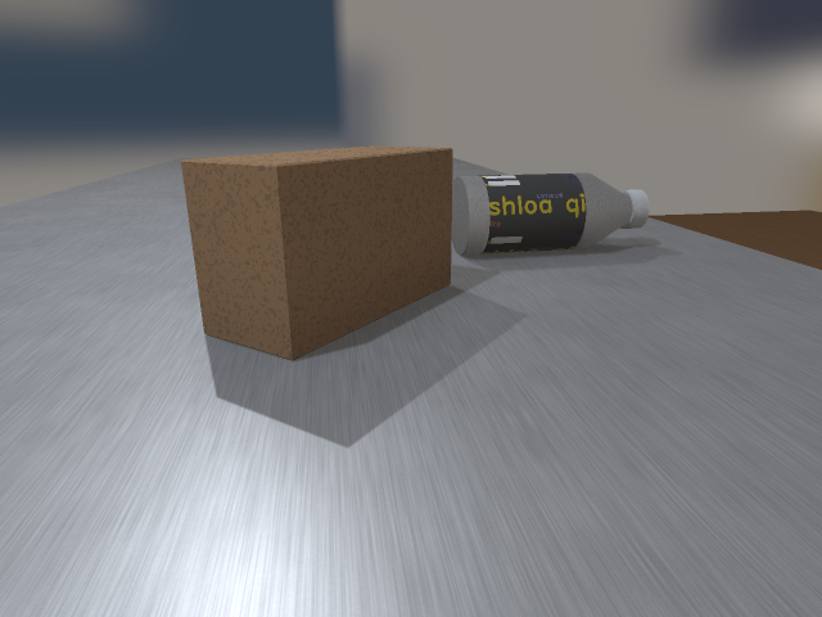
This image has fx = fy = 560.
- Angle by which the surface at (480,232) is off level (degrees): 75 degrees
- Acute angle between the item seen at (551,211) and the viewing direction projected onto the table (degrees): 80 degrees
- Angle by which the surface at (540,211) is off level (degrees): 78 degrees
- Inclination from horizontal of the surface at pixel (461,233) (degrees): 89 degrees
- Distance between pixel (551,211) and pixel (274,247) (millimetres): 236 millimeters
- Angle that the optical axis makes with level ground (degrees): 19 degrees
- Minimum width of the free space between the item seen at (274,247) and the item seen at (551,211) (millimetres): 54 millimeters
